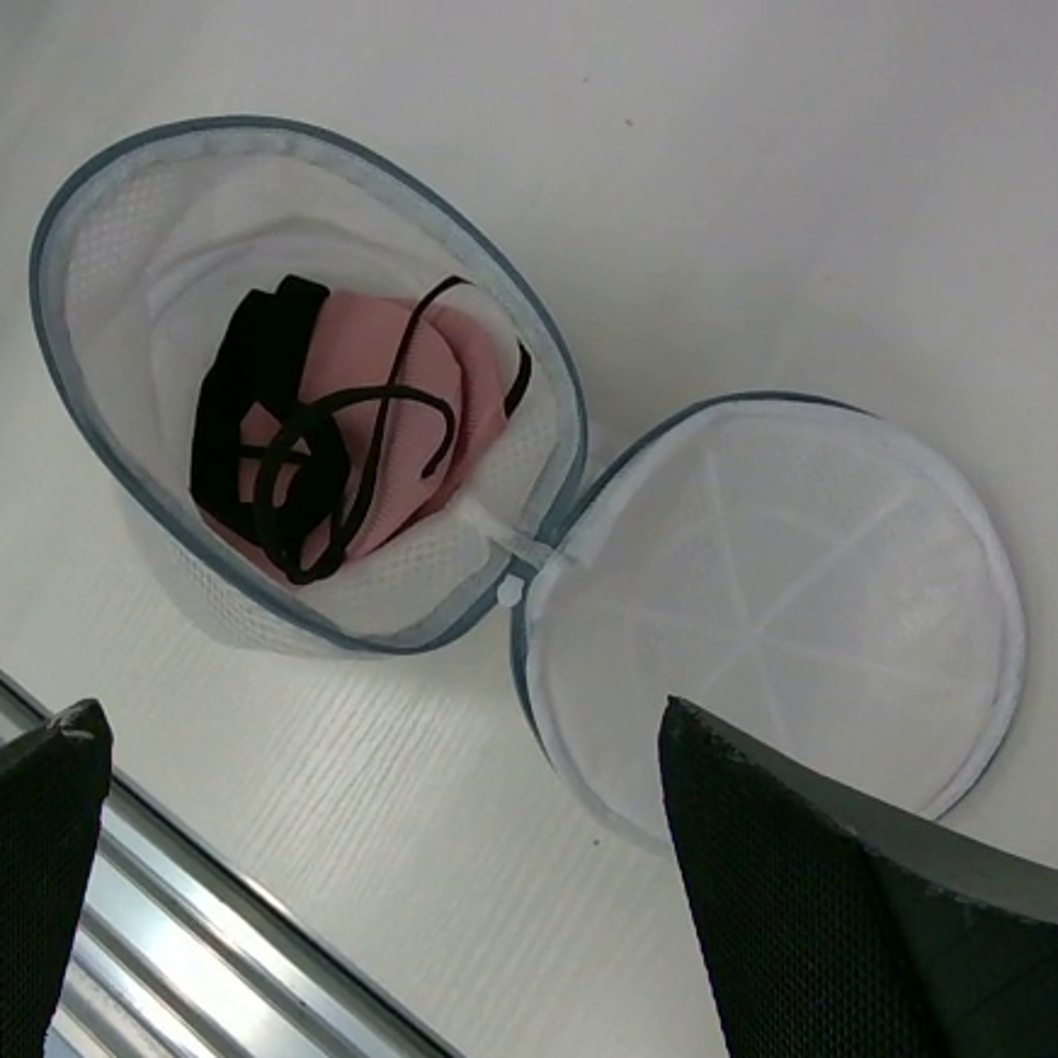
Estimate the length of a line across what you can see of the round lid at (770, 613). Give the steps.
True size ≈ 17.0 cm
Opposite edges: (514, 641), (1014, 588)
Size in pixels = √((1014 - 514)² + (641 - 588)²) = 503 px
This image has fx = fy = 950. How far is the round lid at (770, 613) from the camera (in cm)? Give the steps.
Distance = focal length × true size / size in pixels = 950 × 17.0 / 503 = 32.1 cm
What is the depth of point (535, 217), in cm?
39.6
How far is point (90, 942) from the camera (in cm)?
40.1
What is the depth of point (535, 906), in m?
0.348
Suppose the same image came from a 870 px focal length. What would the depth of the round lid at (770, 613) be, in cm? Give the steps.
Distance = focal length × true size / size in pixels = 870 × 17.0 / 503 = 29.4 cm
